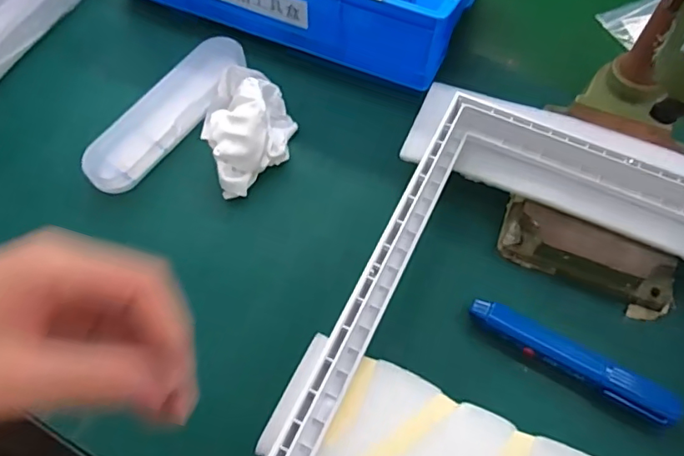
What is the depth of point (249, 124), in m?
0.431
